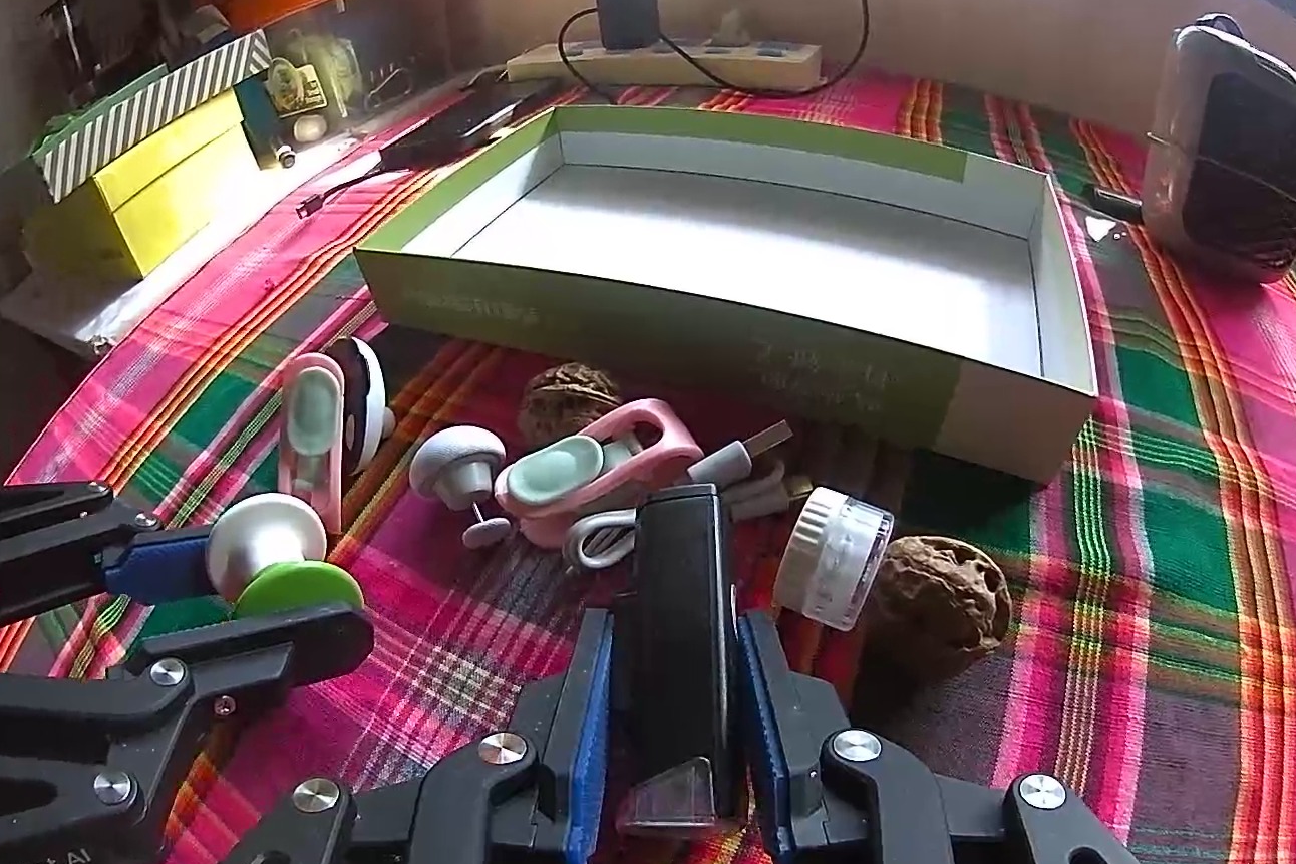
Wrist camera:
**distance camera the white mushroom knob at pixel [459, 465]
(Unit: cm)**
14.7

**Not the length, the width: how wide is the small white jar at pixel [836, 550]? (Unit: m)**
0.019

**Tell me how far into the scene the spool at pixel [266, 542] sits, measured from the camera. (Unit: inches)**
4.8

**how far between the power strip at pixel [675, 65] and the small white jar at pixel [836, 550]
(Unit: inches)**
16.8

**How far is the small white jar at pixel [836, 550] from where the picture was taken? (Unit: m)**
0.117

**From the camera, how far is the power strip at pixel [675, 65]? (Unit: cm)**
39.4

